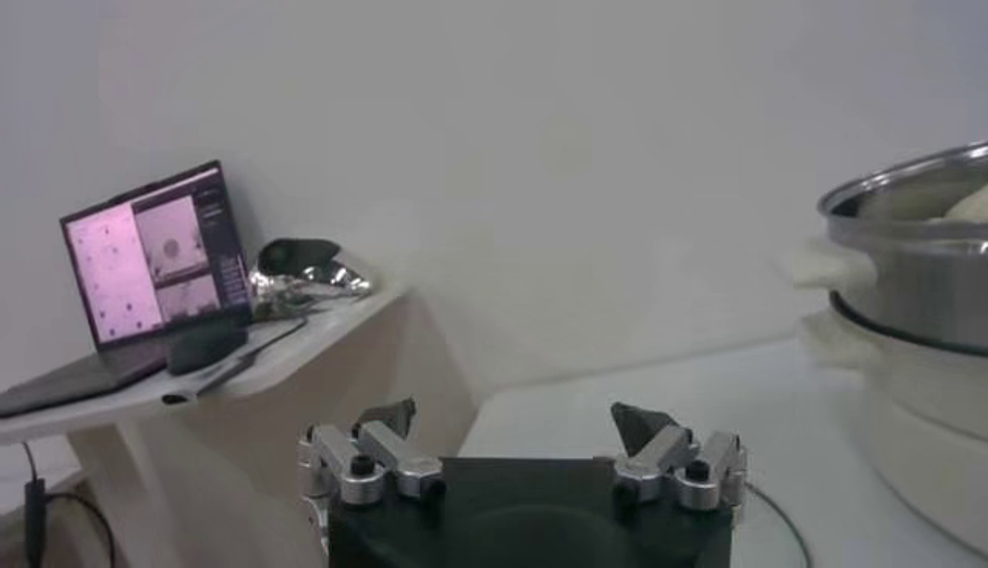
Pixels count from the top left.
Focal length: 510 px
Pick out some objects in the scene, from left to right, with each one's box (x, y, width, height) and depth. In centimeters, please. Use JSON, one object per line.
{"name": "black laptop", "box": [0, 162, 250, 256], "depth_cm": 84.4}
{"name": "black computer mouse", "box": [167, 323, 82, 52], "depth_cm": 56.5}
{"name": "shiny silver object", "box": [249, 248, 126, 70], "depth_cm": 73.8}
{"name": "white electric steamer pot", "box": [781, 144, 207, 410], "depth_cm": 28.5}
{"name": "shiny silver object", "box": [818, 142, 170, 213], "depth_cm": 27.3}

